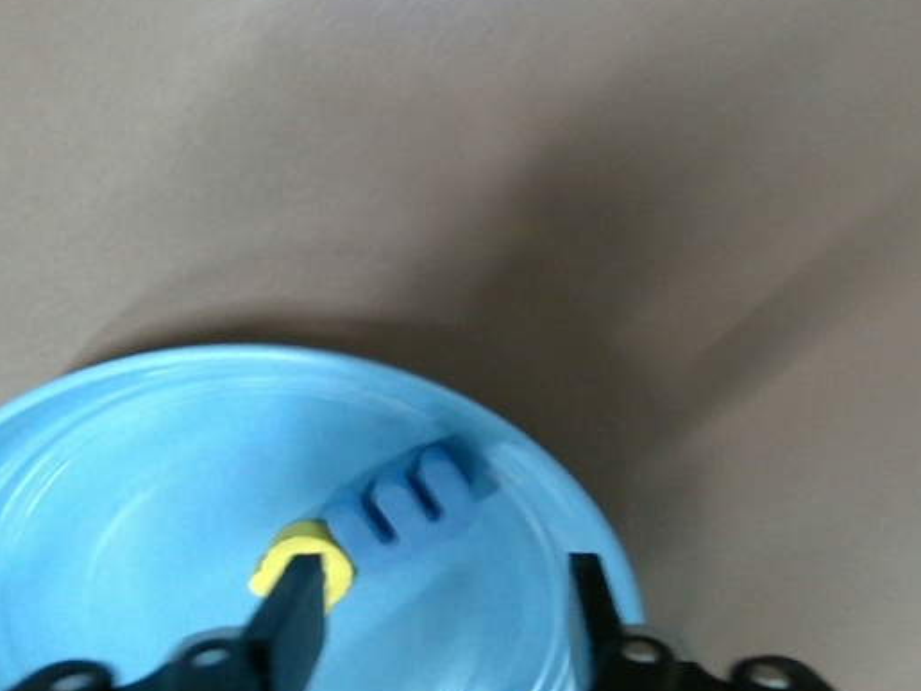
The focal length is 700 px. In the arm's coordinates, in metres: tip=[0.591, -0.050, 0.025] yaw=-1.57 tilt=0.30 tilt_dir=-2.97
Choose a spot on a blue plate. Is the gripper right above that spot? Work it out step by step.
Blue plate: pixel (92, 498)
Spot straight below the gripper: (445, 530)
Offset right in the image ≈ -0.091 m
Offset up in the image ≈ 0.013 m
Image right, in the arm's axes = (cos(yaw), sin(yaw)) = (cos(-1.57), sin(-1.57)) = (0.001, -1.000)
Image up, in the arm's axes = (-sin(yaw), cos(yaw)) = (1.000, 0.001)
Move = offset right × image right + offset up × image up = -0.091 × (0.001, -1.000) + 0.013 × (1.000, 0.001) = (0.013, 0.091) m
New position = tip + move = (0.591, -0.050) + (0.013, 0.091) = (0.604, 0.041) m
Distance to move = √(0.013² + 0.091²) = 0.092 m
Lined up (within 0.02 m)? 0.092 ≥ 0.02, so no
